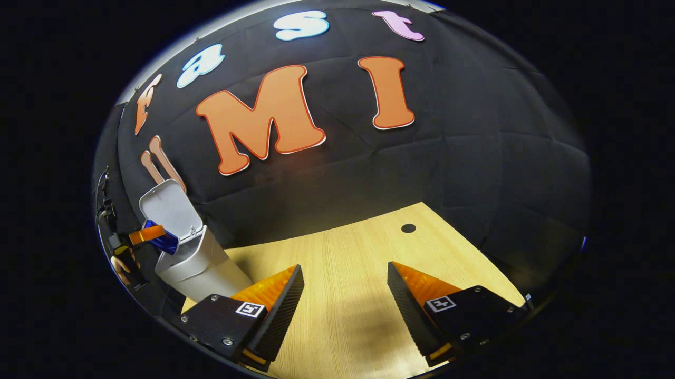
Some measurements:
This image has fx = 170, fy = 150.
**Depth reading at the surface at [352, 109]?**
approximately 45.2 cm

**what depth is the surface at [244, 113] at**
approximately 39.6 cm

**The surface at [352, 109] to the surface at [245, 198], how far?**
approximately 48.7 cm

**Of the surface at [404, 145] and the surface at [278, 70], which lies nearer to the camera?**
the surface at [278, 70]

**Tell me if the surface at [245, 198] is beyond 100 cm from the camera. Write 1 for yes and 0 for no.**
0

